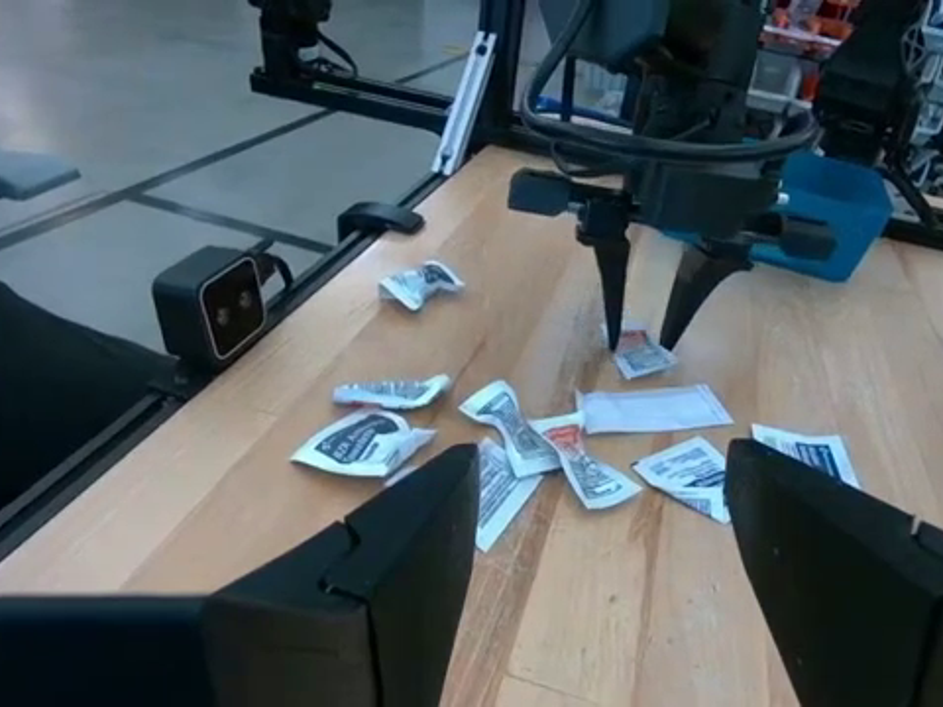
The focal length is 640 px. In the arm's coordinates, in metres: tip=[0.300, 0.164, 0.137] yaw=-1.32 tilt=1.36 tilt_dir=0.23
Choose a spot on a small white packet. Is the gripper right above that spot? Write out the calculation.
Small white packet: pixel (368, 442)
Going straight down, the gripper lands: below the picture
Error right in the picture ~ -0.077 m
Error up in the picture ~ 0.142 m
Picture right, in the arm's axes = (cos(yaw), sin(yaw)) = (cos(-1.32), sin(-1.32)) = (0.248, -0.969)
Picture up, in the arm's axes = (-sin(yaw), cos(yaw)) = (0.969, 0.248)
Move = error right * picture right + error up * picture up = -0.077 * (0.248, -0.969) + 0.142 * (0.969, 0.248) = (0.119, 0.110) m
Goal = tip + move = (0.300, 0.164) + (0.119, 0.110) = (0.419, 0.274) m
Length of the move = sqrt(0.119**2 + 0.110**2) = 0.162 m
Lined up (within 0.02 m)? 0.162 >= 0.02, so no
